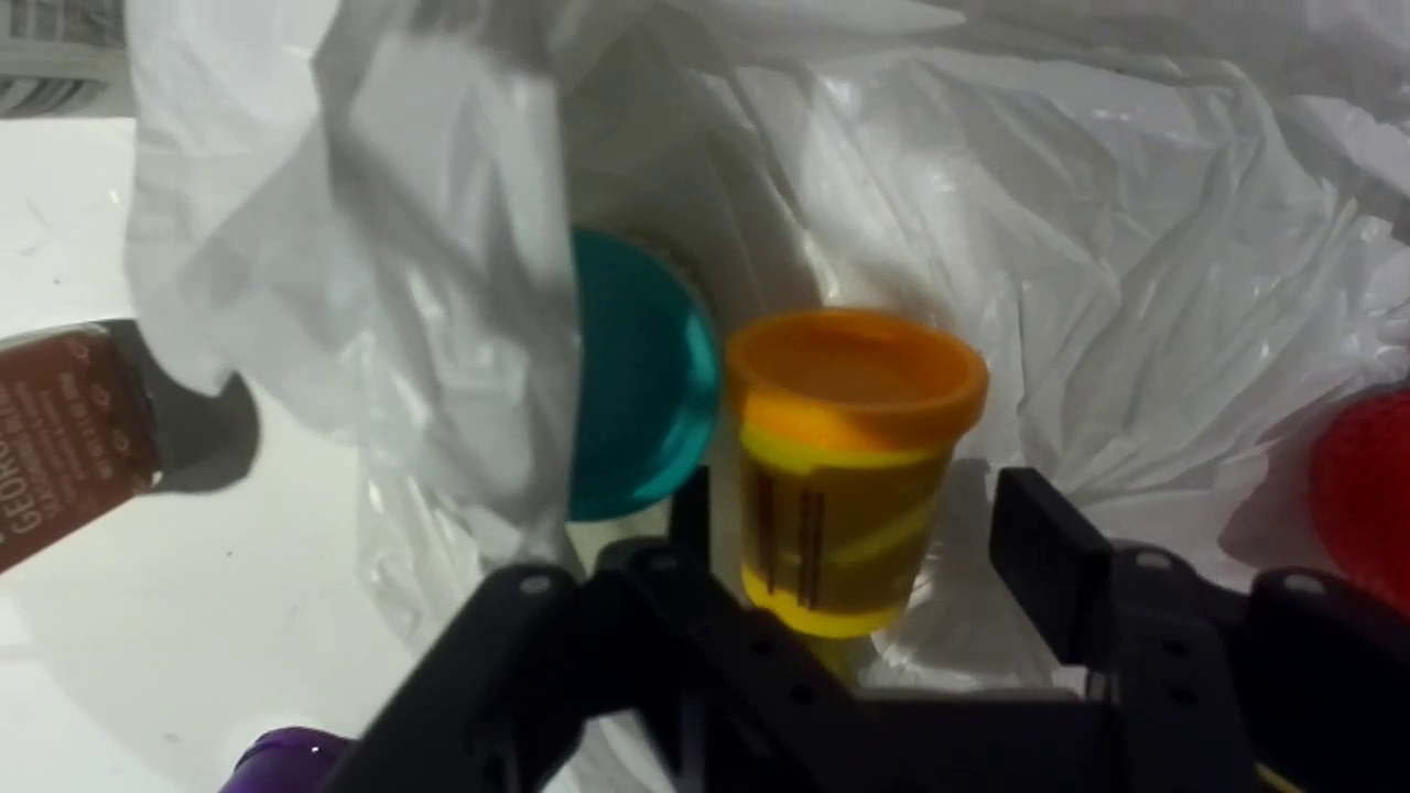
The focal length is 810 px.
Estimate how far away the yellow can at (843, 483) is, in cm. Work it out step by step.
Actual span ≈ 4.1 cm
Edge pixels: (738, 442), (935, 520)
Apparent span = sqrt((935 - 738)^2 + (520 - 442)^2) = 212 px
Distance = focal length * actual span / apparent span = 810 * 4.1 / 212 = 15.7 cm
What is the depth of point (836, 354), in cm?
16.1
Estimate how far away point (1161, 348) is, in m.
0.170
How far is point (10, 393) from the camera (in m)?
0.167
